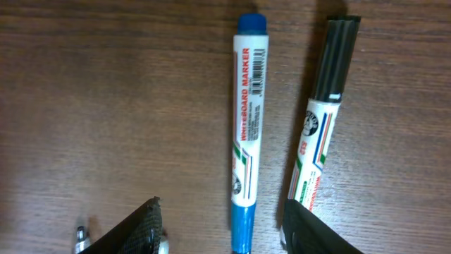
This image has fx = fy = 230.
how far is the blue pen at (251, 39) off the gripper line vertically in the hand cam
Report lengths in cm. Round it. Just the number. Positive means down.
-6
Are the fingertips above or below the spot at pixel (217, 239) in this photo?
Above.
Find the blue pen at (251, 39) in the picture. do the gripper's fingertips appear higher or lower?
Lower.
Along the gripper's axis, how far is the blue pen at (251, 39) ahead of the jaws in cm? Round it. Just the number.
4
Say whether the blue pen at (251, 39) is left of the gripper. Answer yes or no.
No.
